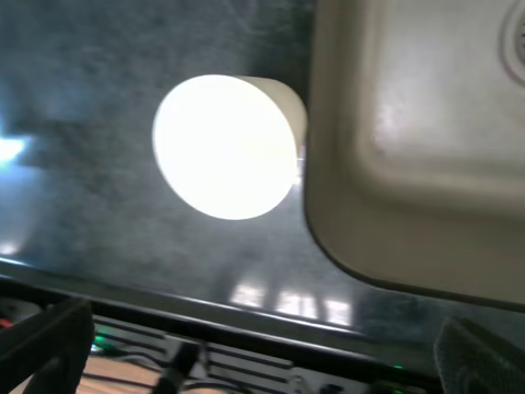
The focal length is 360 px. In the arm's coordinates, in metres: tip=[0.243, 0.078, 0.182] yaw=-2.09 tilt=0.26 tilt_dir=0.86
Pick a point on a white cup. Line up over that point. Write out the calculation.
White cup: pixel (228, 145)
Going straight down, the gripper lands at: (349, 99)
Error right in the picture ≈ -0.043 m
Error up in the picture ≈ 0.019 m, ignoring height (the point only appears below the landing spot because of the viewpoint)
Picture right, in the arm's axes = (cos(yaw), sin(yaw)) = (cos(-2.09), sin(-2.09)) = (-0.496, -0.868)
Picture up, in the arm's axes = (-sin(yaw), cos(yaw)) = (0.868, -0.496)
Move = error right × picture right + error up × picture up = -0.043 × (-0.496, -0.868) + 0.019 × (0.868, -0.496) = (0.038, 0.028) m
Target = tip + move = (0.243, 0.078) + (0.038, 0.028) = (0.281, 0.106) m
Distance to move = √(0.038² + 0.028²) = 0.047 m
Lined up to begin with (within 0.02 m)? 0.047 ≥ 0.02, so no
